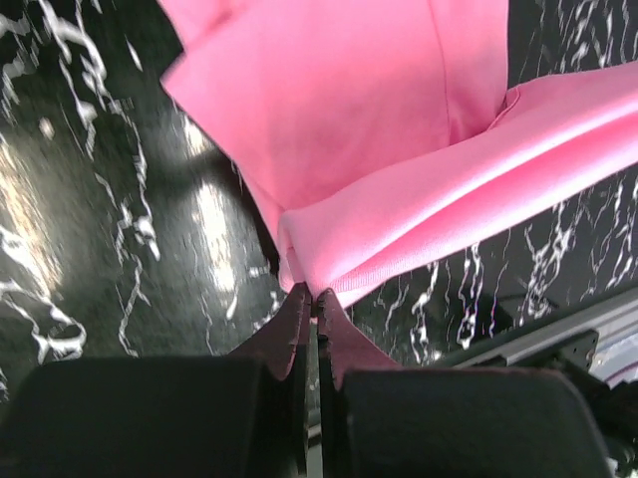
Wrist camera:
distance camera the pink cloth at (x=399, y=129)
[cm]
27.5 cm
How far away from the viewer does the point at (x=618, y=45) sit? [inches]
14.5 in
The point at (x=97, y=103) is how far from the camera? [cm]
20.6 cm
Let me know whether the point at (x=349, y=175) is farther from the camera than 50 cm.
No
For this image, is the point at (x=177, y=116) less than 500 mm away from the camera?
Yes
